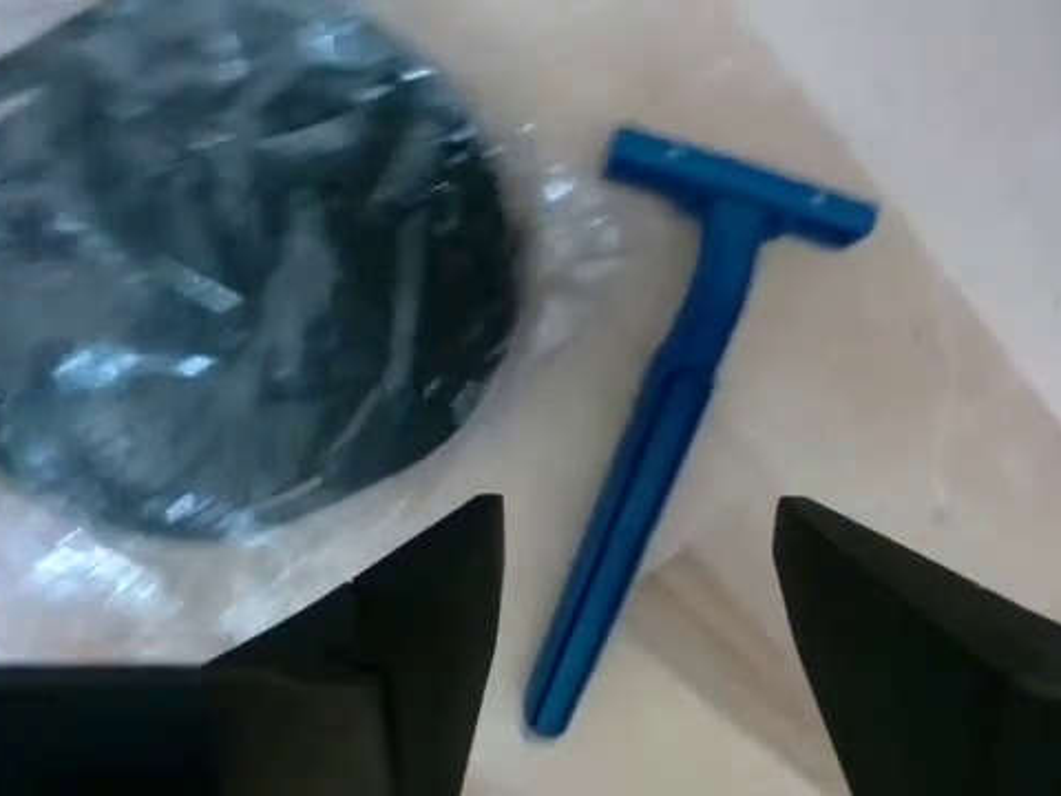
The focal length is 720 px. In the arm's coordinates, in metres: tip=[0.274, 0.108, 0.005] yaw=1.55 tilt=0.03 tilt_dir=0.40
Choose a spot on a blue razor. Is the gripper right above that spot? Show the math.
Blue razor: at (688, 399)
Going straight down, the gripper lands at: (637, 495)
Gap right in the image ≈ 0.008 m
Gap up in the image ≈ 0.018 m
Image right, in the arm's axes = (cos(yaw), sin(yaw)) = (cos(1.55), sin(1.55)) = (0.021, 1.000)
Image up, in the arm's axes = (-sin(yaw), cos(yaw)) = (-1.000, 0.021)
Move = gap right × image right + gap up × image up = 0.008 × (0.021, 1.000) + 0.018 × (-1.000, 0.021) = (-0.018, 0.008) m
New position = tip + move = (0.274, 0.108) + (-0.018, 0.008) = (0.256, 0.116) m
Distance to move = √((-0.018)² + 0.008²) = 0.01970 m
Lined up (within 0.02 m)? 0.01970 < 0.02, so yes
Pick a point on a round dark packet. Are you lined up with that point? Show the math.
Round dark packet: at (197, 279)
Going straight down, the gripper lands at: (637, 495)
Gap right in the image ≈ -0.068 m
Gap up in the image ≈ 0.035 m
Image right, in the arm's axes = (cos(yaw), sin(yaw)) = (cos(1.55), sin(1.55)) = (0.021, 1.000)
Image up, in the arm's axes = (-sin(yaw), cos(yaw)) = (-1.000, 0.021)
Move = gap right × image right + gap up × image up = -0.068 × (0.021, 1.000) + 0.035 × (-1.000, 0.021) = (-0.036, -0.067) m
New position = tip + move = (0.274, 0.108) + (-0.036, -0.067) = (0.238, 0.041) m
Distance to move = √((-0.036)² + (-0.067)²) = 0.076 m
Lined up (within 0.02 m)? 0.076 ≥ 0.02, so no
